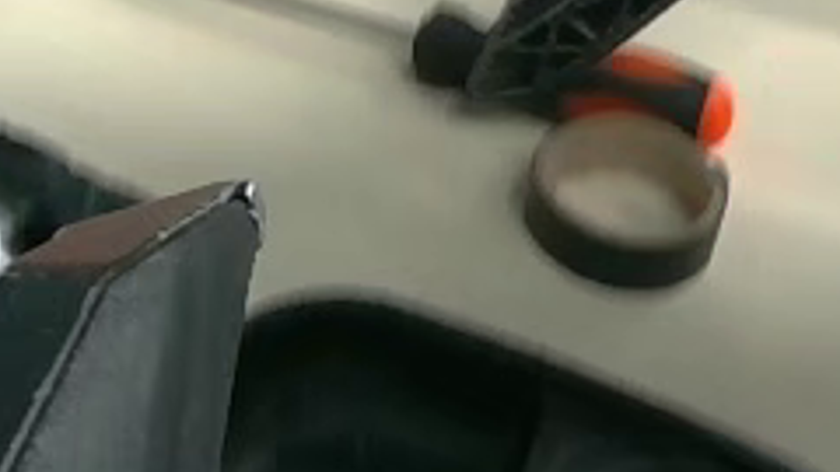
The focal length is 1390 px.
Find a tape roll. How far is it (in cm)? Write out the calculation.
Pixel: (624, 197)
Edge pixels: (526, 202), (726, 202)
Size in pixels = 726 - 526 = 200 px
Actual size ~ 5.1 cm
Depth = focal length * actual size / size in pixels = 1390 * 5.1 / 200 = 35.4 cm
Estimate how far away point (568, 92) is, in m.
0.383
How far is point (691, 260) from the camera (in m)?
0.345
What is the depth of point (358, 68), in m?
0.393
